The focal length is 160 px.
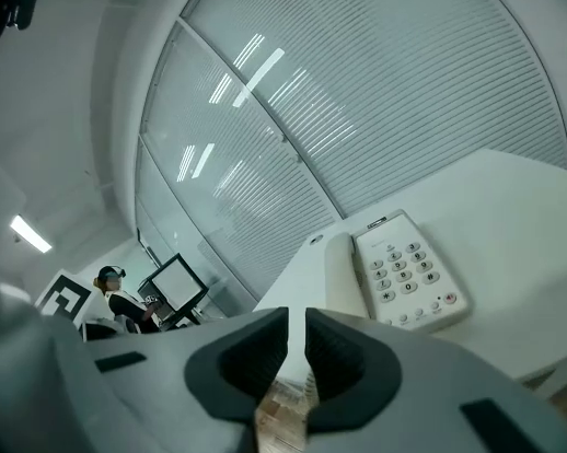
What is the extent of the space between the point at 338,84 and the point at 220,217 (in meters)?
1.010

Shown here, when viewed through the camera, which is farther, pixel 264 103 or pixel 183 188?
pixel 183 188

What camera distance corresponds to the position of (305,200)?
0.743 metres

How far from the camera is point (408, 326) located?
0.136 metres

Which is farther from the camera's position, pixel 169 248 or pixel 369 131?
pixel 169 248

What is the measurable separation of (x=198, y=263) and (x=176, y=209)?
0.633m

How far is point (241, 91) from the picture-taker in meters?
0.621

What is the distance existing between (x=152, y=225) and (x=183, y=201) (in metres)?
1.291

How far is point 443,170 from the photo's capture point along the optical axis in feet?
1.331

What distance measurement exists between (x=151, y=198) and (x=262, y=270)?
160.3 centimetres

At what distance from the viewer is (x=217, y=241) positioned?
1287mm

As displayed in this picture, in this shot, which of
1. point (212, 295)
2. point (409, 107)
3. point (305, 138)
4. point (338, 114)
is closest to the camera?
point (409, 107)

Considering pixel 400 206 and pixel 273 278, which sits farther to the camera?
pixel 273 278

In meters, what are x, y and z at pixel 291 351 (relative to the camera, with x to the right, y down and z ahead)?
(0.011, 0.215, 0.245)

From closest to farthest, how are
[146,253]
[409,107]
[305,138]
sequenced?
[409,107], [305,138], [146,253]

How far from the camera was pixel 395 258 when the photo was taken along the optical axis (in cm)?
20.5

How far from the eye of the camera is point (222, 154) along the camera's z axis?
0.854m

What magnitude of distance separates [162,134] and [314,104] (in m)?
1.222

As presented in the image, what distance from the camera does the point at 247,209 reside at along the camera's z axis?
0.950 meters

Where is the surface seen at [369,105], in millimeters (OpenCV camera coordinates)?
(292, -420, 449)

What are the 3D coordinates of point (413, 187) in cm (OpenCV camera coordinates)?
(44.9, -13.4, 47.0)

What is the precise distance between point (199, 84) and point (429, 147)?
1.150 m

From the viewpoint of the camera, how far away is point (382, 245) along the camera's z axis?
0.240 meters
